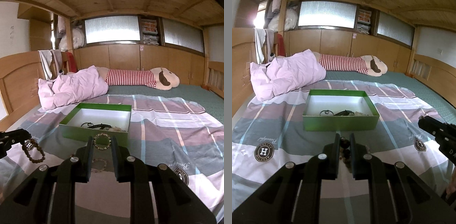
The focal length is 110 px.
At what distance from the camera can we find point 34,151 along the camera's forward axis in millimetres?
326

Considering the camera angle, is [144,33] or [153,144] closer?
[153,144]

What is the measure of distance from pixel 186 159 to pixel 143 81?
0.905 meters

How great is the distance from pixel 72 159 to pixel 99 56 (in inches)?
53.40

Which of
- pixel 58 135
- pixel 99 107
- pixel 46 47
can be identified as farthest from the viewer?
pixel 46 47

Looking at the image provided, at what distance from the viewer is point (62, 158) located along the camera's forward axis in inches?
12.59

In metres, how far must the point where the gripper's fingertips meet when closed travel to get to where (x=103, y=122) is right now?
0.385

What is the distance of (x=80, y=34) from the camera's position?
1.067m

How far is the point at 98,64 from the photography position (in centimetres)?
125.5

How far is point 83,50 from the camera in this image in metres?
1.172

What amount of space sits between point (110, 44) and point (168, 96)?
3.025ft

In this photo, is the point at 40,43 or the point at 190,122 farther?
the point at 40,43

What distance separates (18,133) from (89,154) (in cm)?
15.2

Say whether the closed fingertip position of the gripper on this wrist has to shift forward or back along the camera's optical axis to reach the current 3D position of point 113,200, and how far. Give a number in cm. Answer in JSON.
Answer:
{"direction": "forward", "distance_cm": 6.9}

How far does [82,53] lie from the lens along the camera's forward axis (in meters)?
1.197

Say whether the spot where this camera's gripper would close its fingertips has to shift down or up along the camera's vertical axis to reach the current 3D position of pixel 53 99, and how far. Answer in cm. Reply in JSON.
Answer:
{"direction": "up", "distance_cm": 12.4}

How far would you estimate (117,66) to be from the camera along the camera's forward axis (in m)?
1.243

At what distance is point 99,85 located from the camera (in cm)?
80.2

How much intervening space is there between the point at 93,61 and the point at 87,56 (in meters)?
0.109

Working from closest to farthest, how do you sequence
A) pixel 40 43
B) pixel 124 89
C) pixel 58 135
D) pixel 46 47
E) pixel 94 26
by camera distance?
1. pixel 58 135
2. pixel 124 89
3. pixel 94 26
4. pixel 40 43
5. pixel 46 47

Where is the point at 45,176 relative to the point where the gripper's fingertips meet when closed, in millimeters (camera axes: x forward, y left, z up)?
(-80, 32, -6)

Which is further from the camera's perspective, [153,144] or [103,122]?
[103,122]

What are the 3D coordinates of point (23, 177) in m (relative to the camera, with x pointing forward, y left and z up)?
(0.208, 0.293, -0.226)

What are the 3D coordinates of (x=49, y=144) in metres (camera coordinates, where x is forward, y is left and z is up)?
(0.374, 0.258, -0.137)

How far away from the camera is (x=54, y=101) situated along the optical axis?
64.1 centimetres

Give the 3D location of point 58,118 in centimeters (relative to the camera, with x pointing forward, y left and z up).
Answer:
(55.3, 30.6, -3.5)

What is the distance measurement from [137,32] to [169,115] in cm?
116.2
